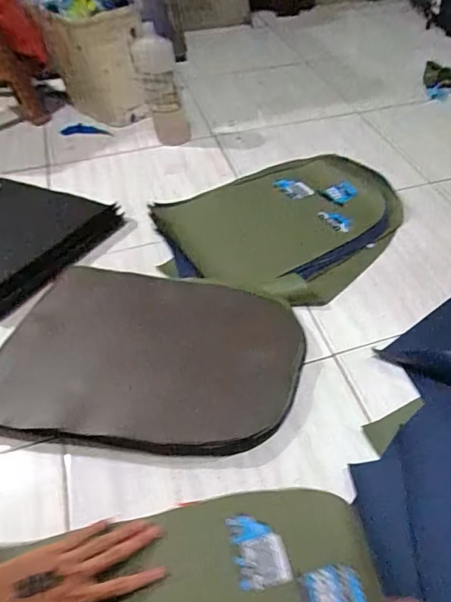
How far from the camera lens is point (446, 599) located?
0.413 meters

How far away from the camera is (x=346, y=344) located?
2.294ft

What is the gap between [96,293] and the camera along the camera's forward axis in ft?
2.685

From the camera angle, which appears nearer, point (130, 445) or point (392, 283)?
point (130, 445)

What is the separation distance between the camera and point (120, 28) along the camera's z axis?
1175 mm

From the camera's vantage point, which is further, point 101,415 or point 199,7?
point 199,7

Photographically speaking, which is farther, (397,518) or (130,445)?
(130,445)

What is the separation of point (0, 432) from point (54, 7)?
94.6 cm

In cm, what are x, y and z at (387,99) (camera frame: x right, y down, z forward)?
(45.7, -54.2, 135.1)

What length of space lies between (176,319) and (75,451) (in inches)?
9.22

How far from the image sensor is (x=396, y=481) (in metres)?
0.524

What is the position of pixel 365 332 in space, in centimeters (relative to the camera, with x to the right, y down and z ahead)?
(21.9, 5.2, 71.1)

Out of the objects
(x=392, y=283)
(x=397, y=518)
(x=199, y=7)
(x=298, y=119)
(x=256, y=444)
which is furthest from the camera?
(x=199, y=7)

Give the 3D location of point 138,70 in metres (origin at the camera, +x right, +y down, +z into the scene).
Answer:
(-0.175, -0.499, 1.234)

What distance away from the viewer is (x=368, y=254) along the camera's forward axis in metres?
0.856

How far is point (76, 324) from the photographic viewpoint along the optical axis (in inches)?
30.68

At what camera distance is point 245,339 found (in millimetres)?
688

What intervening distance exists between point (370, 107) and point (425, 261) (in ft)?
2.222

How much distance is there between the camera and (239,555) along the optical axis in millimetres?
502

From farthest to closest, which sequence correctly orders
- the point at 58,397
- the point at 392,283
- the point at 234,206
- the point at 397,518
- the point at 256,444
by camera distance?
the point at 234,206
the point at 392,283
the point at 58,397
the point at 256,444
the point at 397,518

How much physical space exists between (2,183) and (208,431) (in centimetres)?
80.0

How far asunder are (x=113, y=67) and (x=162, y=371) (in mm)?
844

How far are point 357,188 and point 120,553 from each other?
2.658 ft
